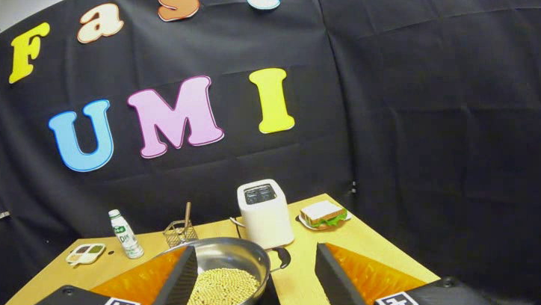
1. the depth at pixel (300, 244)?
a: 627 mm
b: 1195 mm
a
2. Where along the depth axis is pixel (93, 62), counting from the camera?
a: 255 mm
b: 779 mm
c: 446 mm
b
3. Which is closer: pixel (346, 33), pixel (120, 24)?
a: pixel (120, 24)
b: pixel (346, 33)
a
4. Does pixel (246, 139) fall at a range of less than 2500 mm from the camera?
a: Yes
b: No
a
